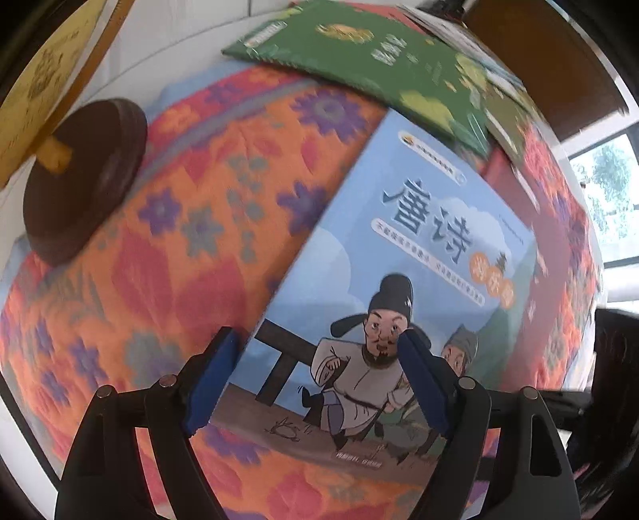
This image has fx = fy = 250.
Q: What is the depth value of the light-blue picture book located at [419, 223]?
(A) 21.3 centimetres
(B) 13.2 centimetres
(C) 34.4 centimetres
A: B
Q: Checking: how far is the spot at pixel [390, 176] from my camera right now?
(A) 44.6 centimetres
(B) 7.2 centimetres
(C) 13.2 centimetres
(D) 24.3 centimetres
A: C
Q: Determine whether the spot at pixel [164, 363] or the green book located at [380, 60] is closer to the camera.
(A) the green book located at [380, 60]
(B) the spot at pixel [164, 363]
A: B
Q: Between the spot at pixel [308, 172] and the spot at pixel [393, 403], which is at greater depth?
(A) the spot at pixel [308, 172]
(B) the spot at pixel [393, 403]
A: A
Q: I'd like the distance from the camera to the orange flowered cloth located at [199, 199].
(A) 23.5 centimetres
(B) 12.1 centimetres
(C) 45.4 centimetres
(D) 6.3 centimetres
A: B
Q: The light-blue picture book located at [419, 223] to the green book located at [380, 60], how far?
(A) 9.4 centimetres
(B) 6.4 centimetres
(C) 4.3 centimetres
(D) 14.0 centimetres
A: D
